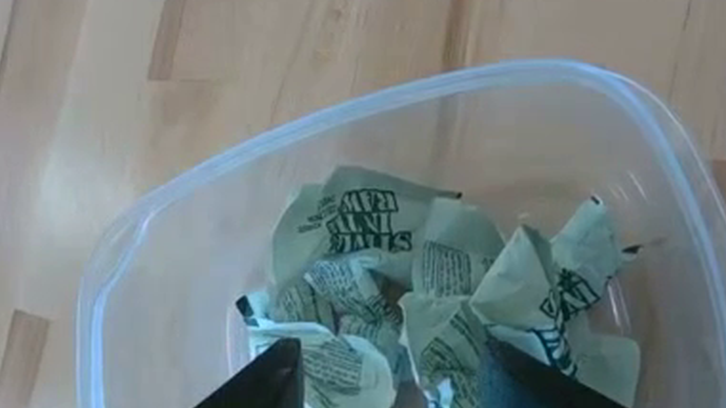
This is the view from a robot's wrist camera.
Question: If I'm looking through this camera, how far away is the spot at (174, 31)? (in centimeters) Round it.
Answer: 23 centimeters.

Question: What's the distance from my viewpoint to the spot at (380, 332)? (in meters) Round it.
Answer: 0.14 meters.

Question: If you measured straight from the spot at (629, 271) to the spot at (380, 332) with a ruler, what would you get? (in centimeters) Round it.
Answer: 6 centimeters.

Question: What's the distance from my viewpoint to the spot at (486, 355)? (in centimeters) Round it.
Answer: 10 centimeters.

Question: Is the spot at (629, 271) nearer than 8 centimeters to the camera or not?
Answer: No.

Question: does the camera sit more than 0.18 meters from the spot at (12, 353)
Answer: Yes.

